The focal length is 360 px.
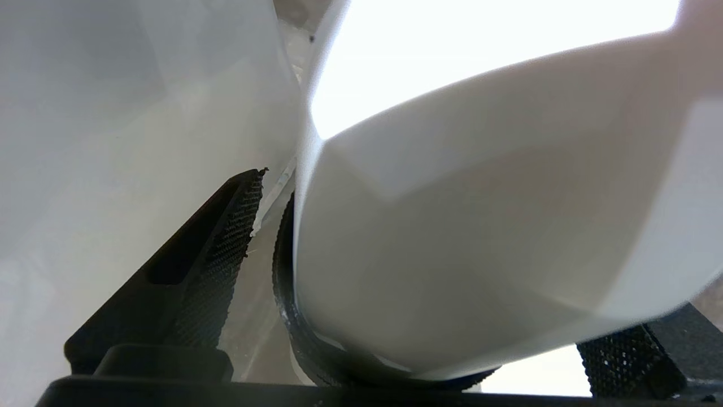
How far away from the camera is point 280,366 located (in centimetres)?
24.7

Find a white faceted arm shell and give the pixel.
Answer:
(480, 237)

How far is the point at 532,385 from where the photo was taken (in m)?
0.253

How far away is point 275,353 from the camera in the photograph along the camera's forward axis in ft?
0.823

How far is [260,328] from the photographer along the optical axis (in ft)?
0.845

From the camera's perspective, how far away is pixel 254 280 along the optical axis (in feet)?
0.902
